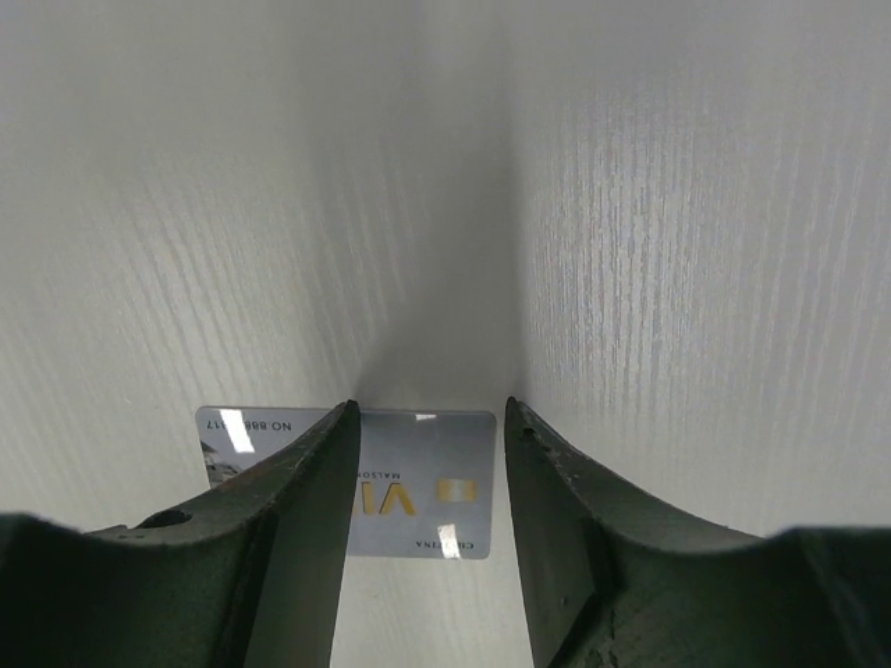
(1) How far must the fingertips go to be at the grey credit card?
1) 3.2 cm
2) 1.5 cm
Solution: 1
